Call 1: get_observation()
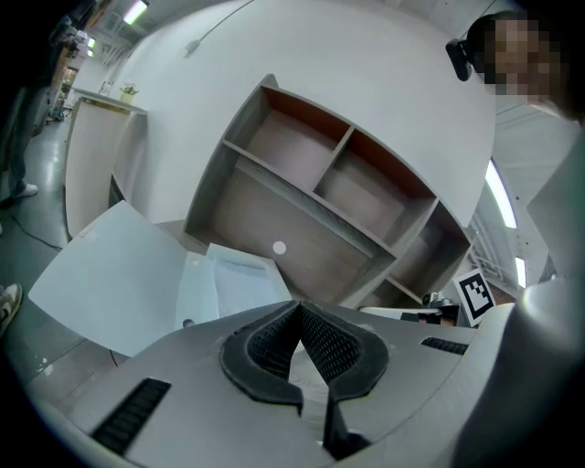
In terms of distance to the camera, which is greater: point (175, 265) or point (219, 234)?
Point (219, 234), by depth.
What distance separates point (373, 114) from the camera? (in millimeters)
Looks like 365 mm.
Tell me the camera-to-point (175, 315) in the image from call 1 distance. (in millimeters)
Somewhere near 200 mm.
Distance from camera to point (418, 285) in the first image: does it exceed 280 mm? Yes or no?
yes
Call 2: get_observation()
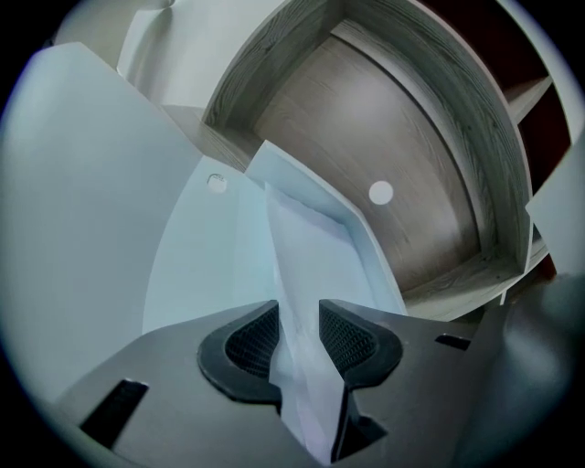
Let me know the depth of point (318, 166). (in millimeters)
It's about 267 mm away.
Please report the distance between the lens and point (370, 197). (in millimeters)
Close to 261 mm.
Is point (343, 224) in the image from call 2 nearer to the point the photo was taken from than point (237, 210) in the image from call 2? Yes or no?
no
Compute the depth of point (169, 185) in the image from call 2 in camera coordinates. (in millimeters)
It's roughly 89 mm from the lens.
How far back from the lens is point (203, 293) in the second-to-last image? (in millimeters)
Close to 287 mm.
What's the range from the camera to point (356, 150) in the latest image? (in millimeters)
Depth: 227 mm.
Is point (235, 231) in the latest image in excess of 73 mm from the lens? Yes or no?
yes
